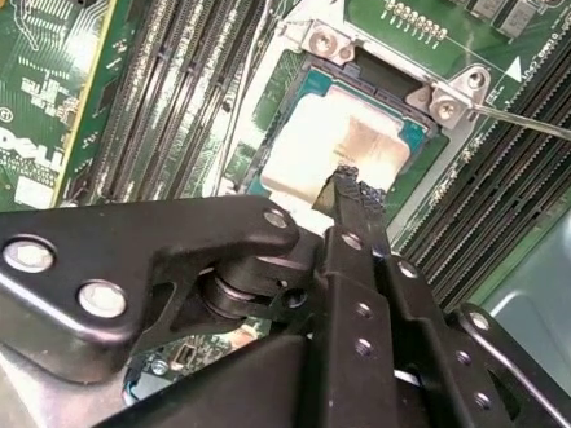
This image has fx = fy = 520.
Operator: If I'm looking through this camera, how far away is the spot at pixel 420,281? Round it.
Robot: 12 cm
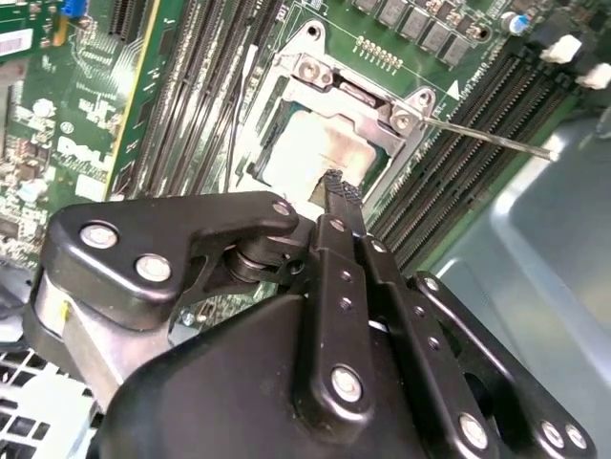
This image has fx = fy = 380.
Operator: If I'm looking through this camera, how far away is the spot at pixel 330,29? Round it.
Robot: 15 cm
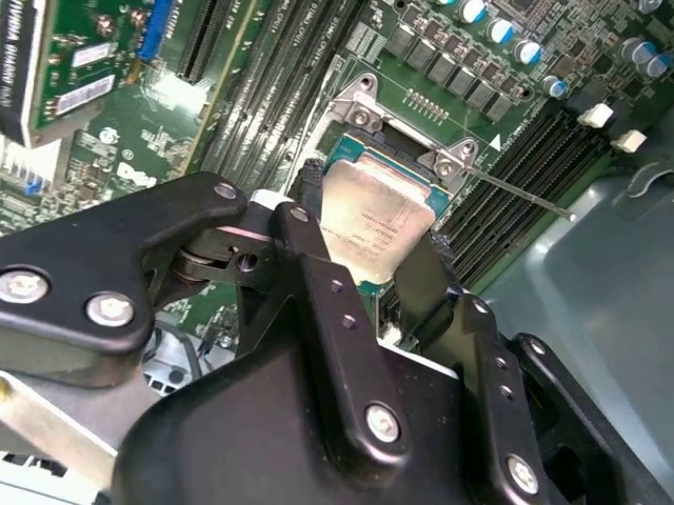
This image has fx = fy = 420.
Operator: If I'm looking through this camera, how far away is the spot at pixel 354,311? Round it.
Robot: 8 cm
